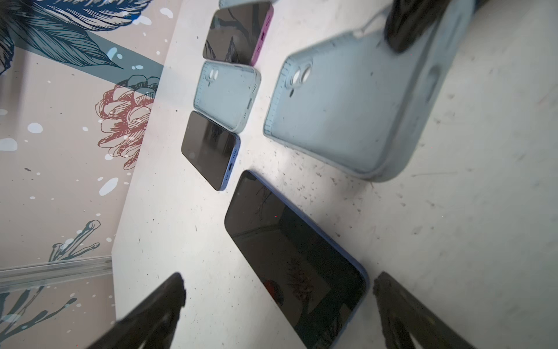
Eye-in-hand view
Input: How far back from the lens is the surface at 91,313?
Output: The surface at 91,313 sits about 0.555 m away.
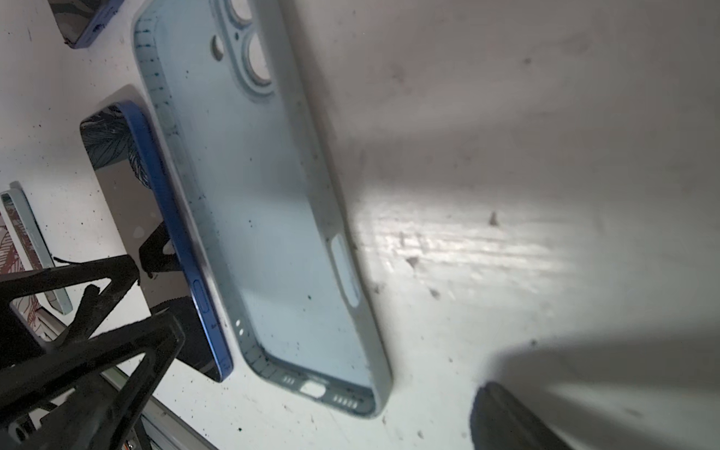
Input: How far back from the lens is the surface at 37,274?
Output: The surface at 37,274 sits about 0.171 m away.
